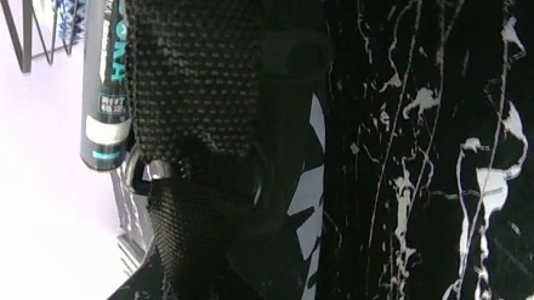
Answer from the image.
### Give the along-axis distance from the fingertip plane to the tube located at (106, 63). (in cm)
32.3

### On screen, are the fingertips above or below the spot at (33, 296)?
above

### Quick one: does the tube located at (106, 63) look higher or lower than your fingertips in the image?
higher

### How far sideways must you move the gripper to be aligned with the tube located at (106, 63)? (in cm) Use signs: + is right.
-9.1

